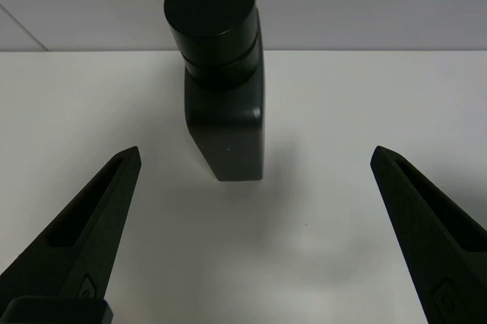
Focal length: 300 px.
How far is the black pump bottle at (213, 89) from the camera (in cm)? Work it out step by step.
Real size ≈ 3.5 cm
Endpoints: (184, 93), (264, 84)
Apparent size = √((264 − 184)² + (93 − 84)²) = 81 px
Distance from the camera = focal length × real size / apparent size = 300 × 3.5 / 81 = 13.0 cm
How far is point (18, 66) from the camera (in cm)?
31.6
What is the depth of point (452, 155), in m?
0.237
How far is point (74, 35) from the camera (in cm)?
28.8
